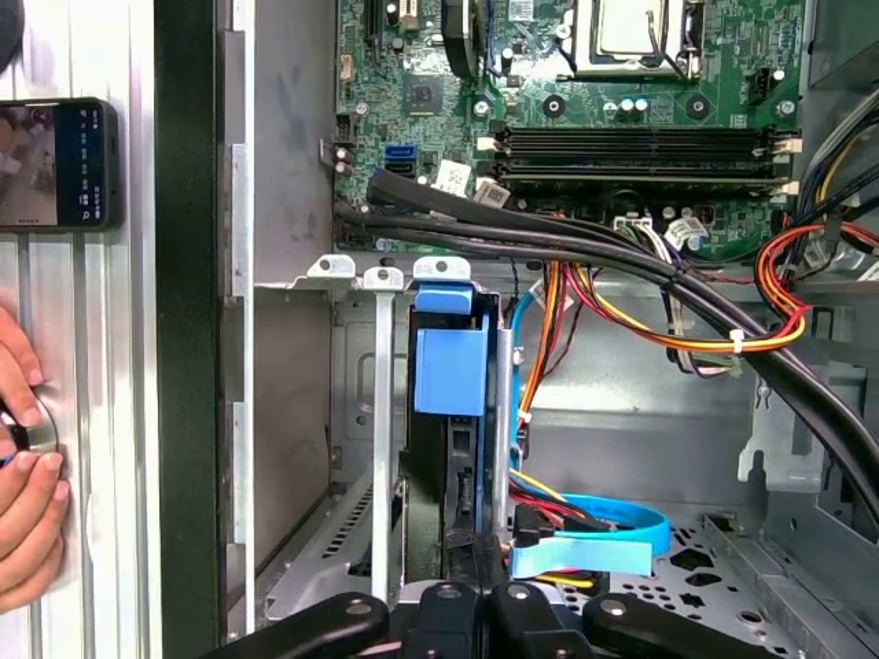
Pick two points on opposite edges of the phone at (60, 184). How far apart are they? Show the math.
Real span ≈ 7.8 cm
Edges: (60, 99), (60, 231)
Span in pixels = 231 - 99 = 132 px
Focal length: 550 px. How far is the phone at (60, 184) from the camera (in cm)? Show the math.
Depth = focal length × real span / span in pixels = 550 × 7.8 / 132 = 32.5 cm
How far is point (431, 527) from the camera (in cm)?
17.4
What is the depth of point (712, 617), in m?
0.22
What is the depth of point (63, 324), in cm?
35.1
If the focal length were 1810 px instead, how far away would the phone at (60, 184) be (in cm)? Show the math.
Depth = focal length × real span / span in pixels = 1810 × 7.8 / 132 = 107.0 cm
